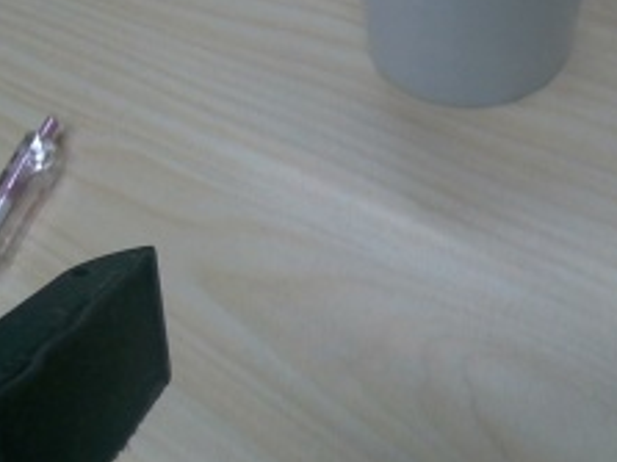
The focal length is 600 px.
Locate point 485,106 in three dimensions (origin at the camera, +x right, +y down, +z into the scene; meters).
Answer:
(0.065, -0.046, 0.214)

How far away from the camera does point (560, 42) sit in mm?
204

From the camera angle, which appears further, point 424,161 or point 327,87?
point 327,87

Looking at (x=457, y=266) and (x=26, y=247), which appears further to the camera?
(x=26, y=247)

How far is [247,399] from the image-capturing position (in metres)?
0.176

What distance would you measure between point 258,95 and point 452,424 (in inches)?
5.66

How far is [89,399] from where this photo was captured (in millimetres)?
73

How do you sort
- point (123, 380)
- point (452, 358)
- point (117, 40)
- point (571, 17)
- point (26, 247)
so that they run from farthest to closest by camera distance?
point (117, 40) → point (26, 247) → point (571, 17) → point (452, 358) → point (123, 380)

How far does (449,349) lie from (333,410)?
3.7 centimetres

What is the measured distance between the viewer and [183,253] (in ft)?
0.678

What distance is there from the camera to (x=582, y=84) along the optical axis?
21.2 centimetres

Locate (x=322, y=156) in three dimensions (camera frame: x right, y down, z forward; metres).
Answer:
(0.006, -0.027, 0.217)

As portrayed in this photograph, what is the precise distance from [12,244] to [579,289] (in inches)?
7.44

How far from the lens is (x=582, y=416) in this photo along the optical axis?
153mm

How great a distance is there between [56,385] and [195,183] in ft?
0.516

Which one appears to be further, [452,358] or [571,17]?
[571,17]

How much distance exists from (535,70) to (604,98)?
28 millimetres

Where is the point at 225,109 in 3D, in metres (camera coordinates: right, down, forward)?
(-0.031, -0.047, 0.238)

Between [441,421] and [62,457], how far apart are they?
114 millimetres

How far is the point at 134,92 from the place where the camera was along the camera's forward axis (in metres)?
0.252

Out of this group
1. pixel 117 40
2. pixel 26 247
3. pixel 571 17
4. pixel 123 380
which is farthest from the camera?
pixel 117 40

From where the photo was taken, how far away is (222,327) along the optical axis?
0.621 feet

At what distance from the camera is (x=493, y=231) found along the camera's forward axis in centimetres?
18.7
